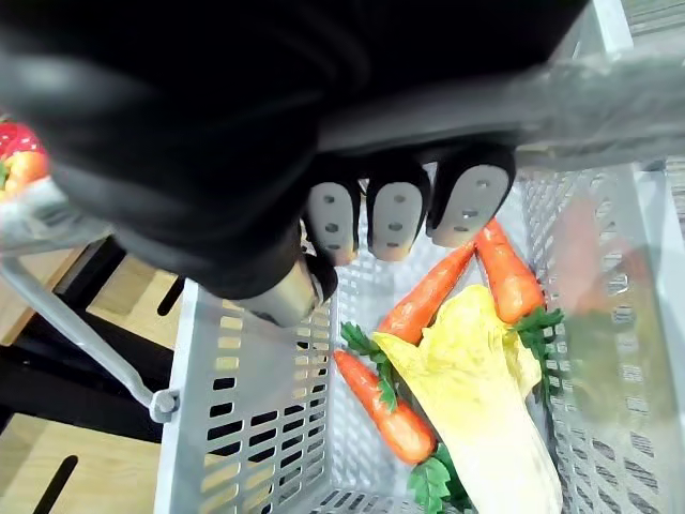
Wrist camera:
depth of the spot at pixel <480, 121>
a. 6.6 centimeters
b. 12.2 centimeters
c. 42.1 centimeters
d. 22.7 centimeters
a.
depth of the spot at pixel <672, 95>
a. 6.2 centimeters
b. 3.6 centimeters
a.
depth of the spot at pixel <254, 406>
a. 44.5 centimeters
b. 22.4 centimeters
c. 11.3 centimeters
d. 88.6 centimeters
b.
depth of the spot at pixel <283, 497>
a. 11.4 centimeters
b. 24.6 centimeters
b.
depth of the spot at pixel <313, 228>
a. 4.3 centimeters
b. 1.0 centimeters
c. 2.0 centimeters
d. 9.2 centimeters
d.
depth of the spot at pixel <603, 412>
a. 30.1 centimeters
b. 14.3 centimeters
b.
